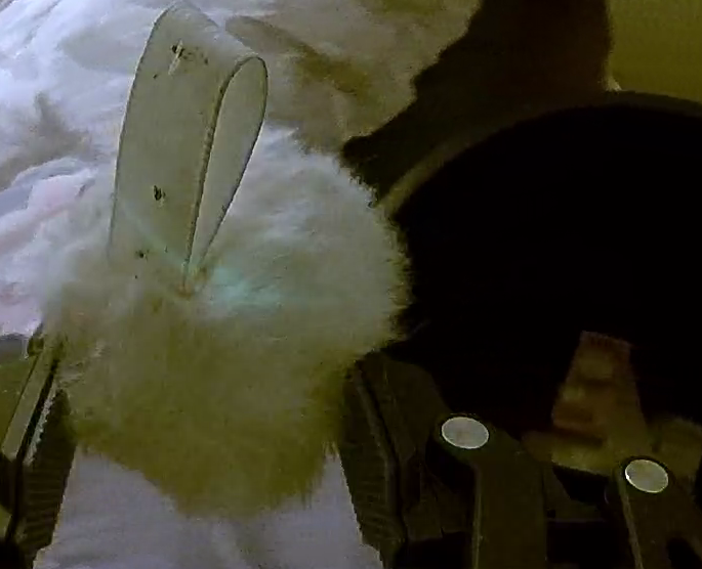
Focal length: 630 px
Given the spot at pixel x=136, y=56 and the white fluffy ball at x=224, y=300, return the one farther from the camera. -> the spot at pixel x=136, y=56
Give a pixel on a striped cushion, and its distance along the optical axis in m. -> I don't see any striped cushion in this image.
